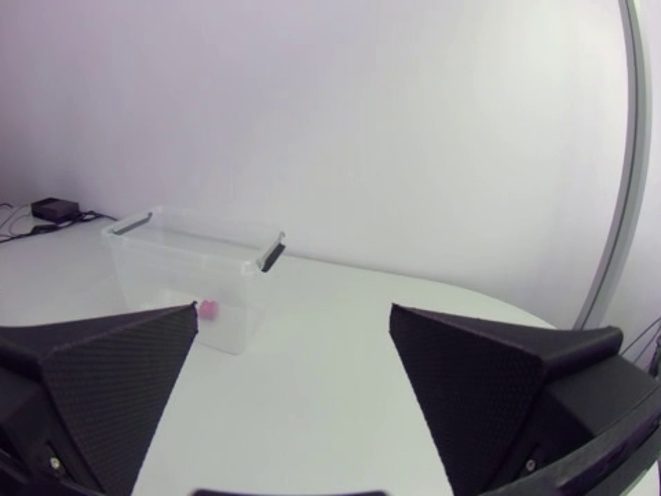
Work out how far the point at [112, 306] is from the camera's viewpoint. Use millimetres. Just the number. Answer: 503
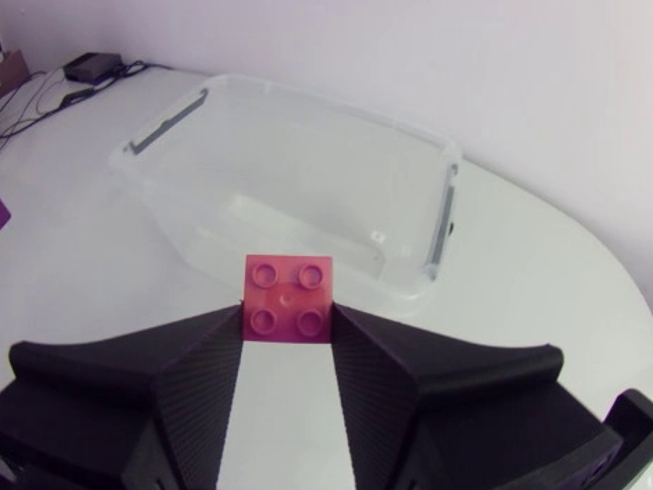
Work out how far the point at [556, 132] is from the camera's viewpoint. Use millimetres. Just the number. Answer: 418
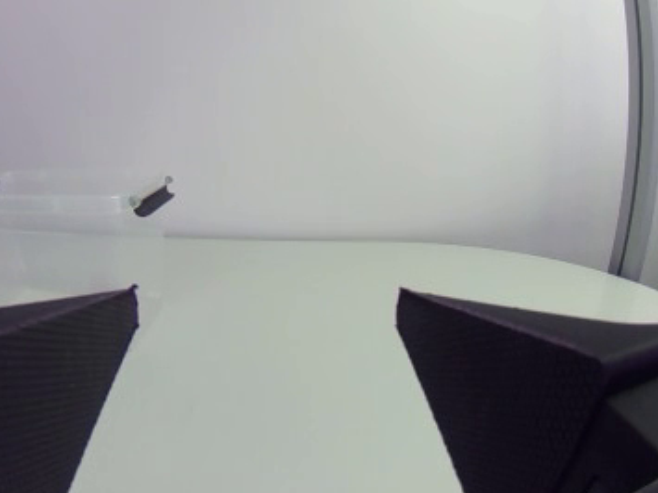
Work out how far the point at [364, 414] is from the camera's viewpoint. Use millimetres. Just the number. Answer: 352
